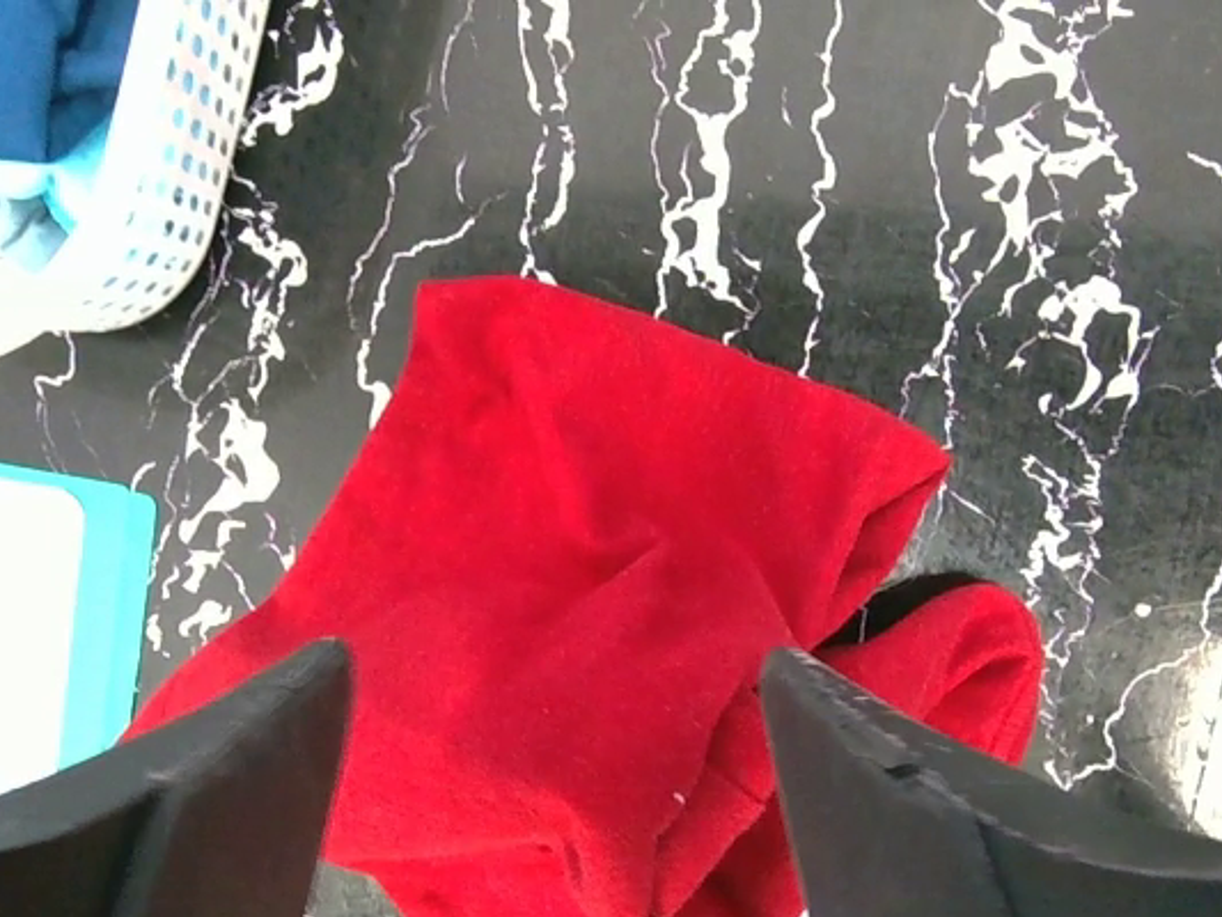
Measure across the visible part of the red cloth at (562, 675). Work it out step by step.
True size ~ 23.9 cm
Edge pixels: (404, 914), (766, 367)
Size in the image = sqrt((766 - 404)**2 + (914 - 367)**2) = 656 px
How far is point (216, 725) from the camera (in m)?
0.104
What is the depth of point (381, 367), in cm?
33.3
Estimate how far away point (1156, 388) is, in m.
0.288
